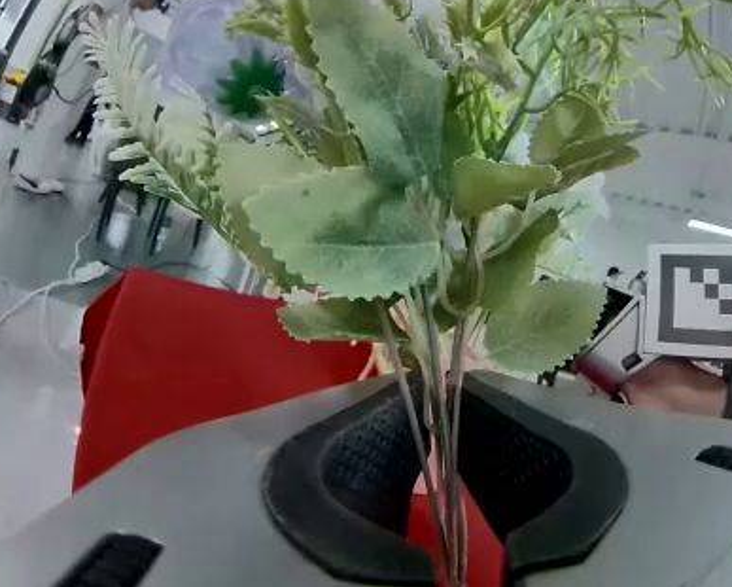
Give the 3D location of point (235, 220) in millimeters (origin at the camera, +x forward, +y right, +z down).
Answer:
(98, -47, -24)

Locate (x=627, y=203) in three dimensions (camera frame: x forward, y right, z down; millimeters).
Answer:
(2909, 3740, -1154)

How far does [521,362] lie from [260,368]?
0.349 metres

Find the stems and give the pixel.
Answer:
(443, 453)

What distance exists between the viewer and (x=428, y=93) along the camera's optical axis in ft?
0.238

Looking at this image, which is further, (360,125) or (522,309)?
(522,309)

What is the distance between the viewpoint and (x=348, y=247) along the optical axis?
9.0 centimetres

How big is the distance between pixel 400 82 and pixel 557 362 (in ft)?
0.381

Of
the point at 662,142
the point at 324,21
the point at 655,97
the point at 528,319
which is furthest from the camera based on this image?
the point at 662,142

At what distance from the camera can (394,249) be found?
0.091 meters

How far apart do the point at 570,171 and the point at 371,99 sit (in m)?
0.079

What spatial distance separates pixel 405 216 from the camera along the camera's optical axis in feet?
0.293

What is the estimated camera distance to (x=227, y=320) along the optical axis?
0.456 m

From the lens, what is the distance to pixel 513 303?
100 mm

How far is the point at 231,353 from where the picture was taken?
1.266 ft

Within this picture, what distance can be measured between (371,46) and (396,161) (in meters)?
0.038

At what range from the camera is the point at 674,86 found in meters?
0.966

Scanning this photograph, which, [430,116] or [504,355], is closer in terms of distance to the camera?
[430,116]
